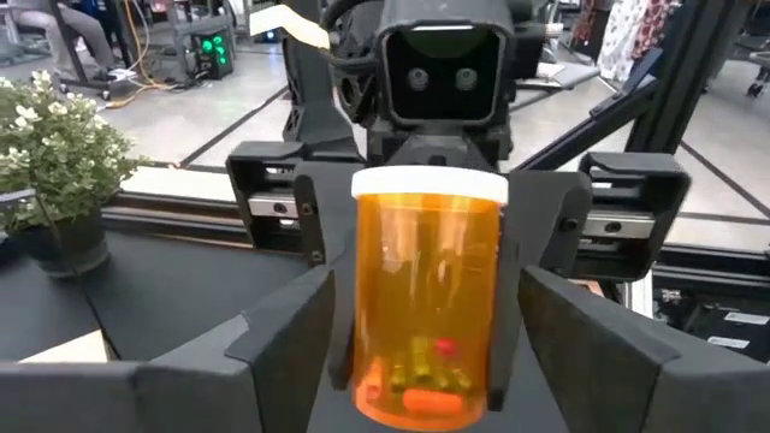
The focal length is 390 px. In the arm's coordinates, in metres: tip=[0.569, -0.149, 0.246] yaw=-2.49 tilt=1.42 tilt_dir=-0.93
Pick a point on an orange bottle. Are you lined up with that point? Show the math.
Orange bottle: at (428, 295)
Spot straight below the gripper: (424, 288)
Gap right in the picture ≈ -0.001 m
Gap up in the picture ≈ -0.011 m
Picture right, in the arm's axes = (cos(yaw), sin(yaw)) = (cos(-2.49), sin(-2.49)) = (-0.795, -0.606)
Picture up, in the arm's axes = (-sin(yaw), cos(yaw)) = (0.606, -0.795)
Move = gap right * picture right + gap up * picture up = -0.001 * (-0.795, -0.606) + (-0.011) * (0.606, -0.795) = (-0.006, 0.009) m
Target = tip + move = (0.569, -0.149) + (-0.006, 0.009) = (0.563, -0.140) m
Length of the move = sqrt((-0.006)^2 + 0.009^2) = 0.011 m
Lined up (within 0.02 m)? 0.011 < 0.02, so yes
